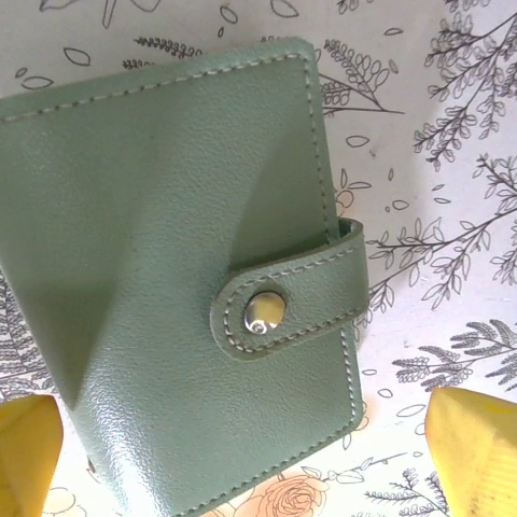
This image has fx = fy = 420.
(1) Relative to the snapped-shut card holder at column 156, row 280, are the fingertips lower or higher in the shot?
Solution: lower
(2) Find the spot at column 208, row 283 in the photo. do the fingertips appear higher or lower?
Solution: lower
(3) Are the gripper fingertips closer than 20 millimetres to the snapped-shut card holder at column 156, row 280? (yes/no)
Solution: no
